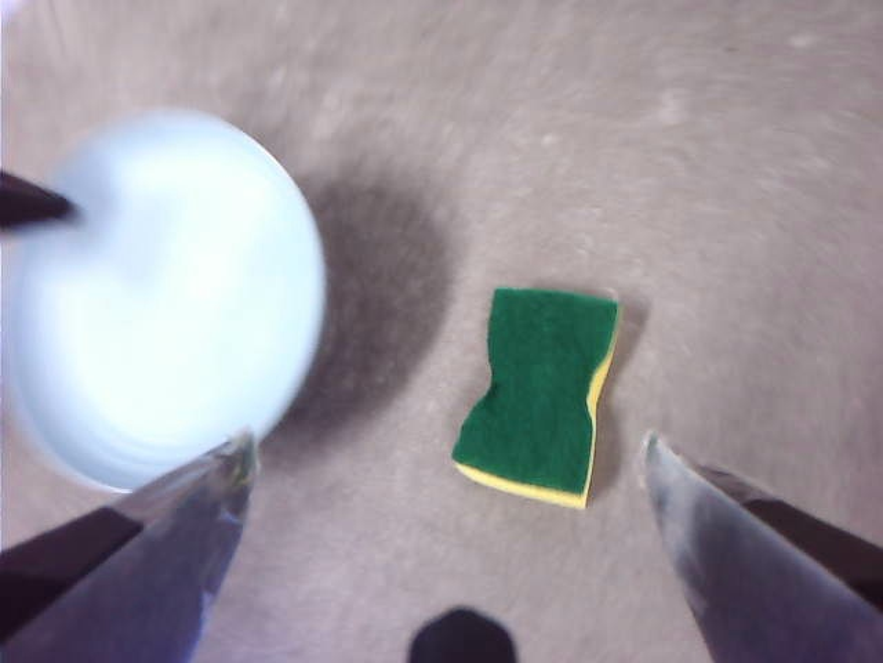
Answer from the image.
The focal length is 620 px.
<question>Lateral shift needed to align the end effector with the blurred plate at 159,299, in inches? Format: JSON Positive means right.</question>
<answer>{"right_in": -6.7}</answer>
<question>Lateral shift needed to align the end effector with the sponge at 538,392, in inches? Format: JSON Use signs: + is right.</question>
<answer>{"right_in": 1.7}</answer>
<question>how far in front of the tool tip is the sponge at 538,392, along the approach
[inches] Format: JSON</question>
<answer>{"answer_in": 6.2}</answer>
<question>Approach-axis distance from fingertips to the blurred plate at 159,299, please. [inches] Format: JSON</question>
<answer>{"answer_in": 9.1}</answer>
